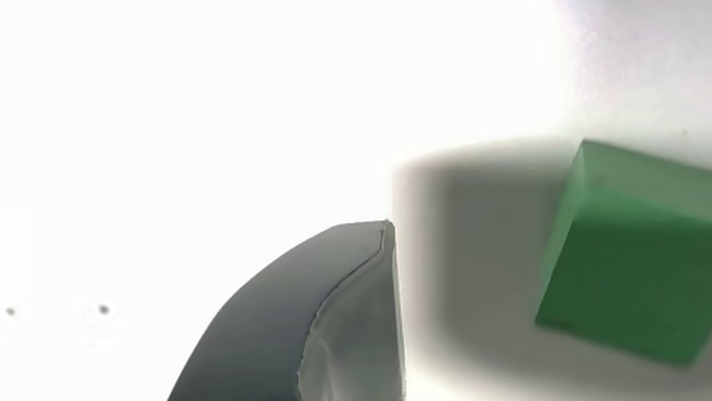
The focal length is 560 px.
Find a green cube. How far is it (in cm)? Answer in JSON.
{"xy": [644, 253], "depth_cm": 13.1}
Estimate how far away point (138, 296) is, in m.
0.237
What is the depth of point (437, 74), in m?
0.159
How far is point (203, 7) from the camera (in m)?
0.169
